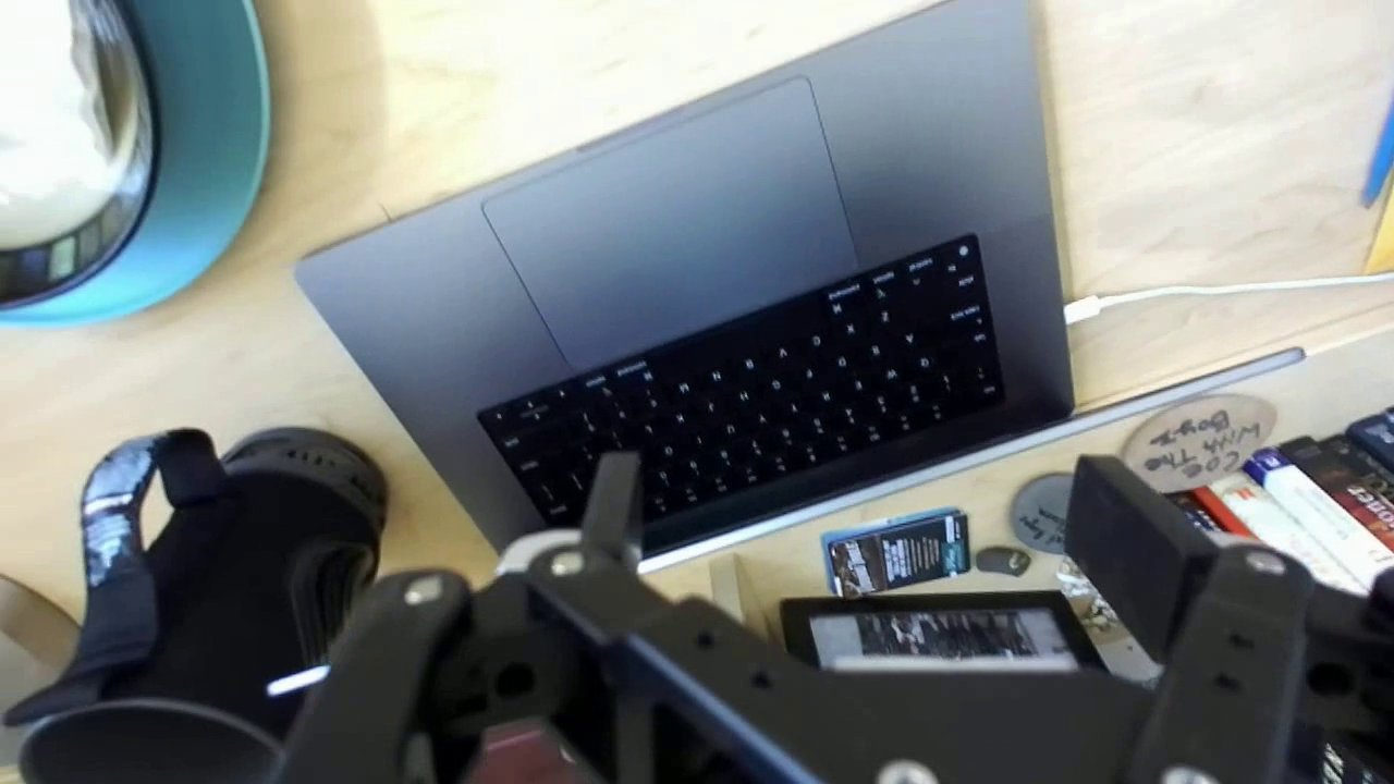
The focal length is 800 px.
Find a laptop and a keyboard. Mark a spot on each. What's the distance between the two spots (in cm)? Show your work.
Laptop: pixel (743, 295), depth ≈ 41.4 cm
Keyboard: pixel (824, 377), depth ≈ 44.4 cm
Difference in the image plane ≈ 6.3 cm
Depth difference = 44.4 − 41.4 = 3.0 cm
Distance = √(difference in the image plane² + depth difference²) = √(6.3² + 3.0²) = 7.0 cm
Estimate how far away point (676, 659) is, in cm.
8.8
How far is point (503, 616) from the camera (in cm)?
11.2
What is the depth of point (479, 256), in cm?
38.8
